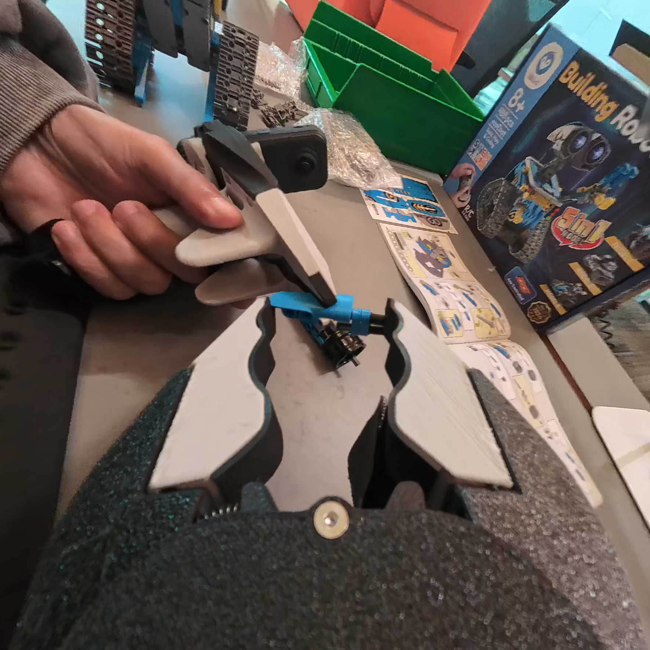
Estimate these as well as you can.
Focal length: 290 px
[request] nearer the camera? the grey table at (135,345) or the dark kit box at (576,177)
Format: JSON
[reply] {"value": "grey table"}
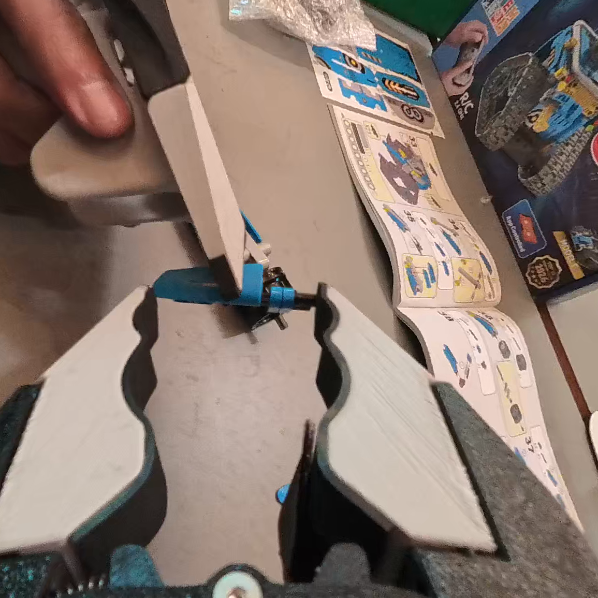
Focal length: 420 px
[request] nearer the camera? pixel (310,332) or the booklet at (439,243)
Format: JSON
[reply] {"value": "pixel (310,332)"}
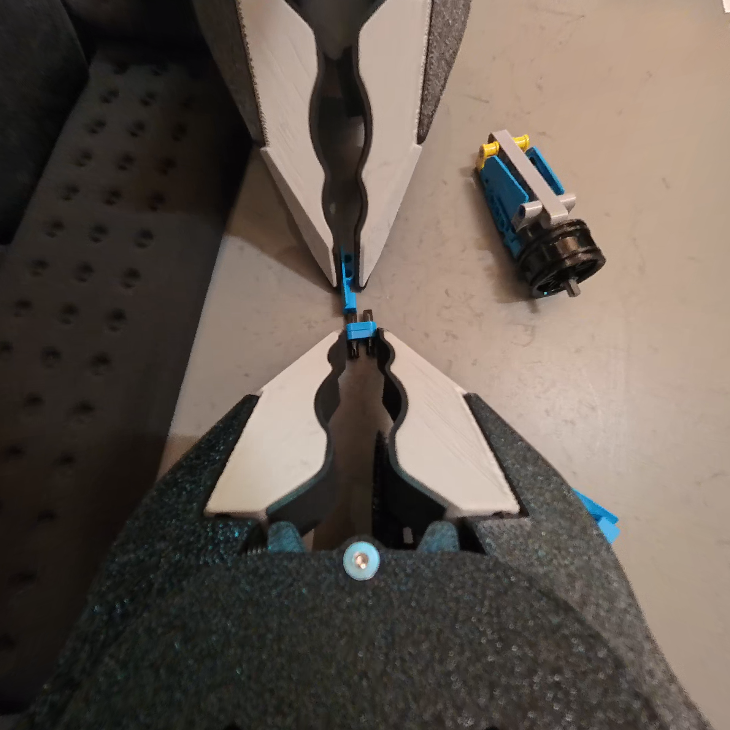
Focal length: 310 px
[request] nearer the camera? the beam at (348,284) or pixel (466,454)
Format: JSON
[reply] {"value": "pixel (466,454)"}
